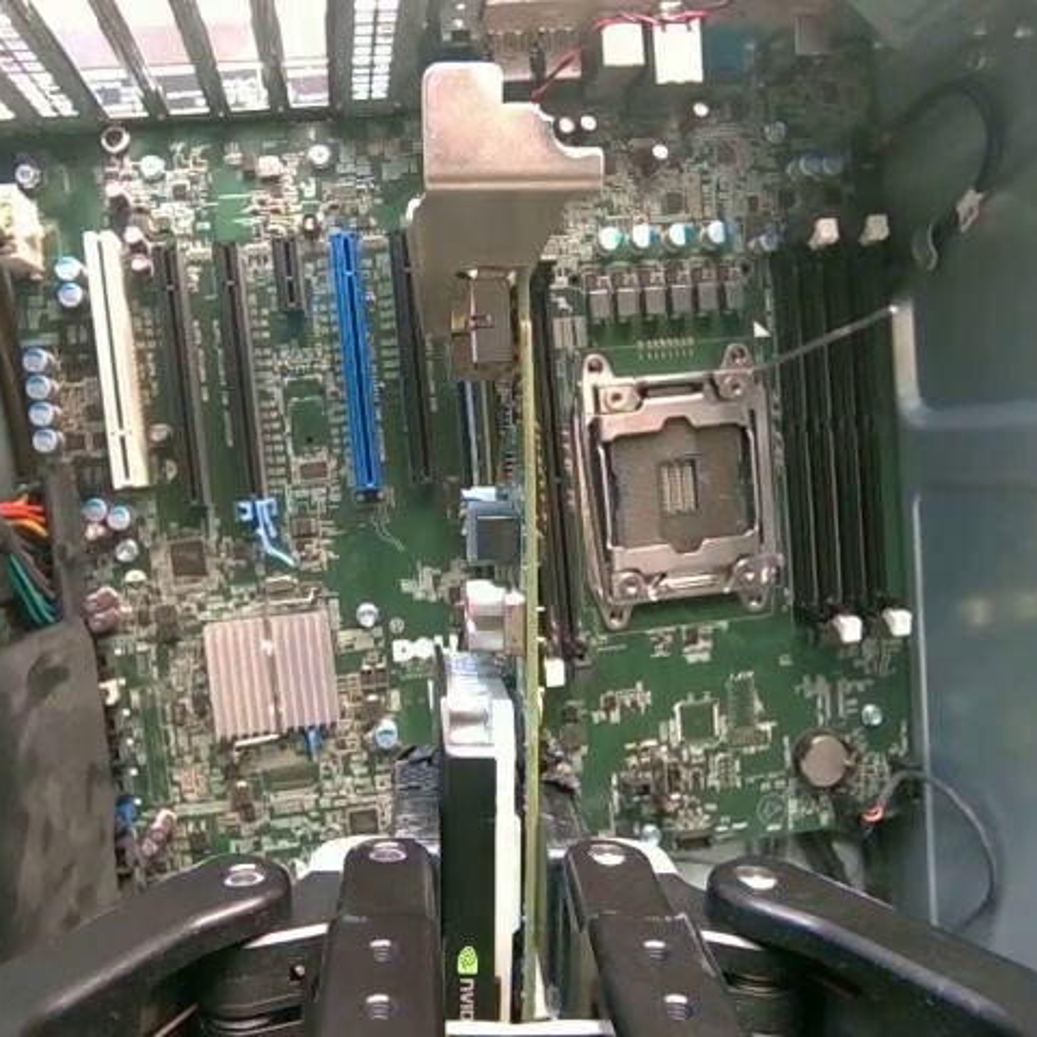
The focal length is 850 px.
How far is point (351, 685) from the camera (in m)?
0.31
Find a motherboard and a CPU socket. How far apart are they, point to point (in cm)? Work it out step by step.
Motherboard: pixel (297, 480), depth ≈ 30.8 cm
CPU socket: pixel (675, 459), depth ≈ 32.0 cm
Difference in the image plane ≈ 14.0 cm
Depth difference = 32.0 − 30.8 = 1.2 cm
Distance = √(difference in the image plane² + depth difference²) = √(14.0² + 1.2²) = 14.1 cm
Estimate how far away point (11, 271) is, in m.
0.29
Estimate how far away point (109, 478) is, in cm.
29.7
